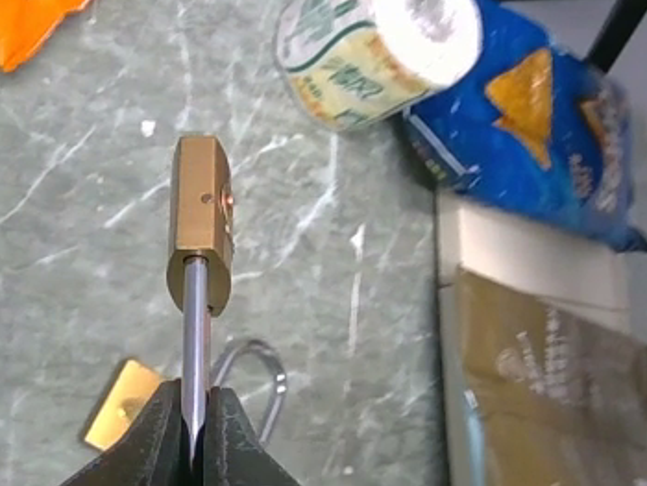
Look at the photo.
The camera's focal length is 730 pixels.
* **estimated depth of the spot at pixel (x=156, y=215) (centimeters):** 42.0
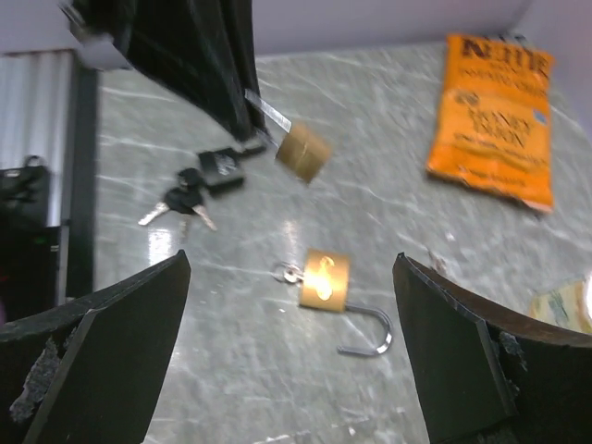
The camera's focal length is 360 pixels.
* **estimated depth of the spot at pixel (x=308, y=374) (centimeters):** 39.1
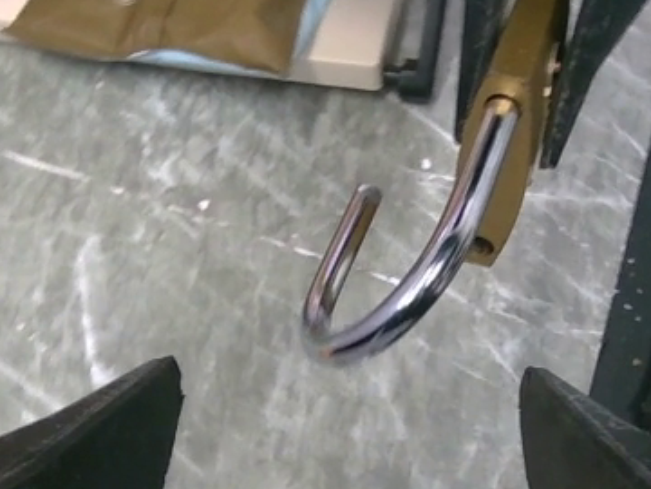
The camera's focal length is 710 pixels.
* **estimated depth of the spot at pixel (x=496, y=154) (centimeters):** 14.6
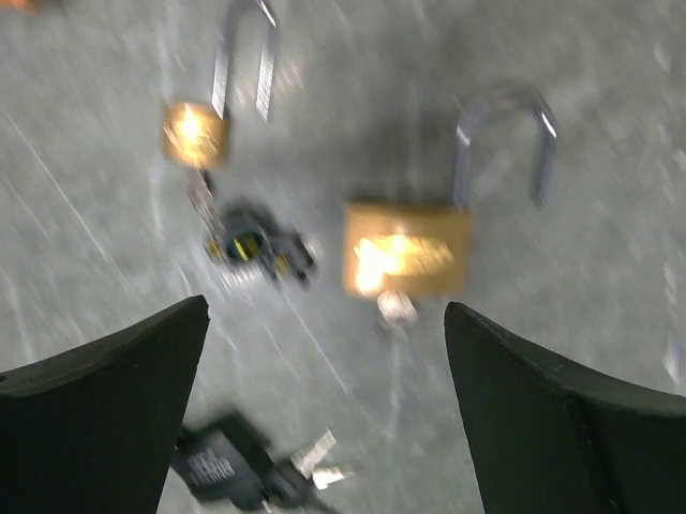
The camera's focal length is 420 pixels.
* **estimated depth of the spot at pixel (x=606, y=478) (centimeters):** 6.1
